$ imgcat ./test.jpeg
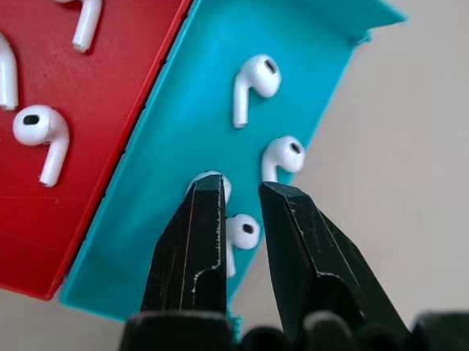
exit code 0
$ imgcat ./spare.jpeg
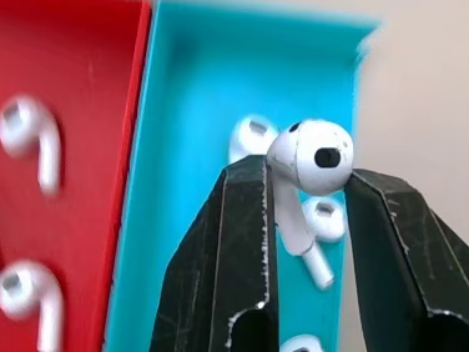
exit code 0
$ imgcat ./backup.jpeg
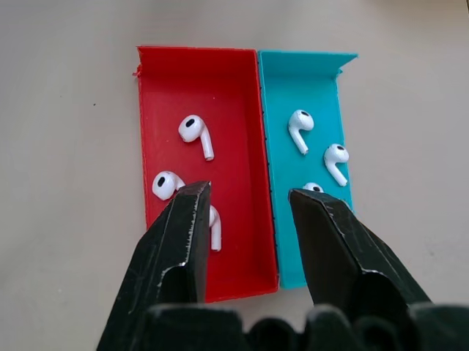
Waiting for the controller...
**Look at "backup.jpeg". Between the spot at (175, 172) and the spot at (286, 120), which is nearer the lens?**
The spot at (175, 172).

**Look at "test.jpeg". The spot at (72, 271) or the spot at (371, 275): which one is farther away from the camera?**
The spot at (72, 271).

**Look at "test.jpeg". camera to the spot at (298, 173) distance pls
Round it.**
0.15 meters.

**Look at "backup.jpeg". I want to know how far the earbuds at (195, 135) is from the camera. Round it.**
0.20 meters.

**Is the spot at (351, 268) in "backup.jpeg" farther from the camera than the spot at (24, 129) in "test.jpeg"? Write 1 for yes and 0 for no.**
0

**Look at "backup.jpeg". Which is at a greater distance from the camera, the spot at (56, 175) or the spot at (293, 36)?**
The spot at (293, 36).

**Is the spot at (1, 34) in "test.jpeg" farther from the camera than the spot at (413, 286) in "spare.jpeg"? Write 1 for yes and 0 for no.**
1

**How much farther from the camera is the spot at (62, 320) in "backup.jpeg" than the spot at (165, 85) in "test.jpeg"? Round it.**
0.04 meters.

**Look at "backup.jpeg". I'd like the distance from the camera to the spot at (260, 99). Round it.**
0.19 meters.

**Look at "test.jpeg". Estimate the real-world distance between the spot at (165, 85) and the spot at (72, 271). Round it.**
0.08 meters.

